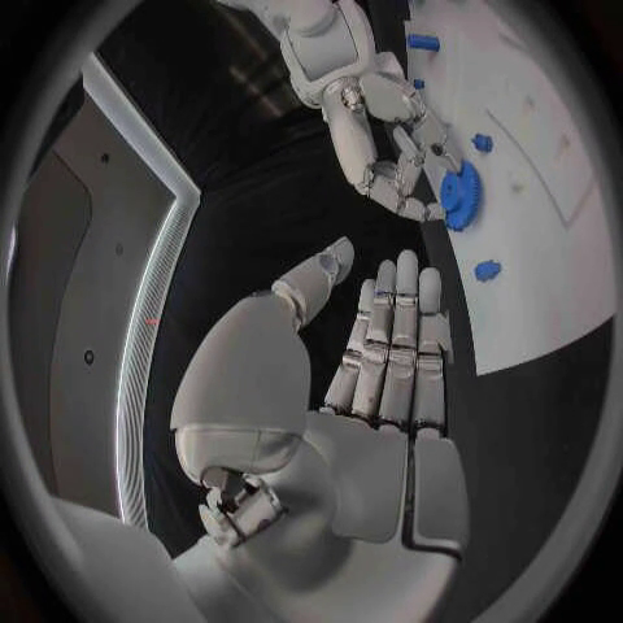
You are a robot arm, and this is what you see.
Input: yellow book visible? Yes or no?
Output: No.
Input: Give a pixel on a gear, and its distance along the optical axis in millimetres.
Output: (458,195), 153 millimeters
